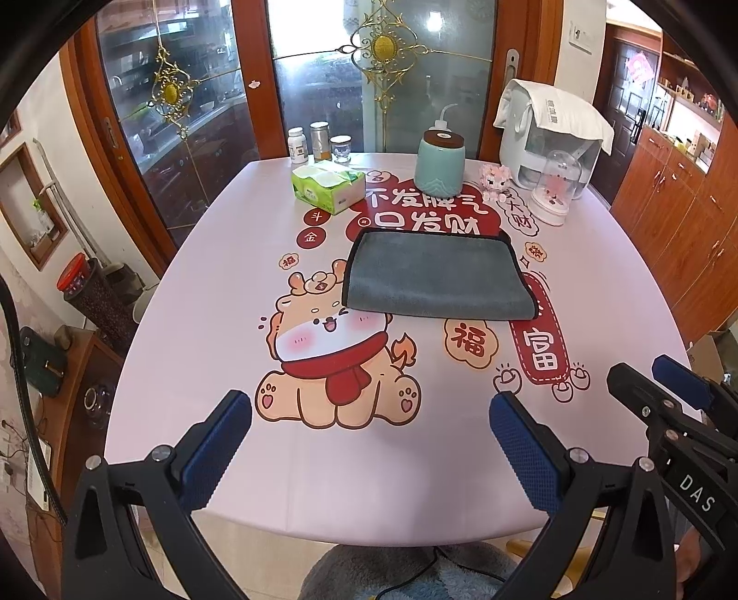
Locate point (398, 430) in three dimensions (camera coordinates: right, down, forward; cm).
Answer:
(3.7, 13.8, 31.3)

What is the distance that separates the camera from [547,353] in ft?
1.182

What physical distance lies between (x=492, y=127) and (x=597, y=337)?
25.63 inches

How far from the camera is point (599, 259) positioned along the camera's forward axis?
0.483 metres

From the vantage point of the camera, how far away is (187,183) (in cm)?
89.7

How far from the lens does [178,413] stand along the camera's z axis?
0.320 meters

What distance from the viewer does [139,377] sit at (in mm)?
348

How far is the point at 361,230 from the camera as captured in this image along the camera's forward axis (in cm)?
48.2

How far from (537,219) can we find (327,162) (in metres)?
0.502

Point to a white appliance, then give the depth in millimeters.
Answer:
(549,139), 502 millimeters

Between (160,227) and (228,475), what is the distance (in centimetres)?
123.1

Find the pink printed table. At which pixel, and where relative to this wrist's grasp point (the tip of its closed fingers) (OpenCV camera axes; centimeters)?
[185, 351], offset (-28.6, 2.6, 24.8)

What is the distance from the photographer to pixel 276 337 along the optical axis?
391 millimetres

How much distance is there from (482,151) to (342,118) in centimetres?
43.5

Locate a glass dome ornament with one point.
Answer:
(556,189)

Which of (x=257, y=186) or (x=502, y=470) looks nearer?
(x=502, y=470)

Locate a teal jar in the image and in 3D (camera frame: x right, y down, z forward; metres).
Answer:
(438, 159), at (0.147, -0.314, 0.511)

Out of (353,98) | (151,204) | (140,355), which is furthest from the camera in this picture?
(151,204)

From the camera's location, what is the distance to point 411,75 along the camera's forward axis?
0.570m

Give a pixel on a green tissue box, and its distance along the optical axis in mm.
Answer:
(328, 187), 507 mm

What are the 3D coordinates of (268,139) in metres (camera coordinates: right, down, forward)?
(-0.301, -0.527, 0.711)

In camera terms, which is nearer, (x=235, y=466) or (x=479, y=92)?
(x=235, y=466)
